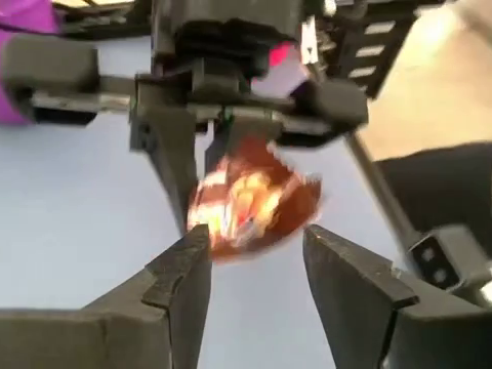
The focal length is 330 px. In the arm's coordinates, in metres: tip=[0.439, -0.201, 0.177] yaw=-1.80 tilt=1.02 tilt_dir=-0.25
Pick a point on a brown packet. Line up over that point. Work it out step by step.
Brown packet: pixel (255, 203)
Where the gripper would land: (232, 360)
Gap right in the picture ≈ 0.002 m
Gap up in the picture ≈ 0.023 m
Picture right, in the arm's axes = (cos(yaw), sin(yaw)) = (cos(-1.80), sin(-1.80)) = (-0.227, -0.974)
Picture up, in the arm's axes = (-sin(yaw), cos(yaw)) = (0.974, -0.227)
Move = gap right × picture right + gap up × picture up = 0.002 × (-0.227, -0.974) + 0.023 × (0.974, -0.227) = (0.022, -0.007) m
Goal = tip + move = (0.439, -0.201) + (0.022, -0.007) = (0.461, -0.208) m
Length of the move = √(0.022² + (-0.007)²) = 0.023 m
Already lined up (within 0.02 m)? 0.023 ≥ 0.02, so no
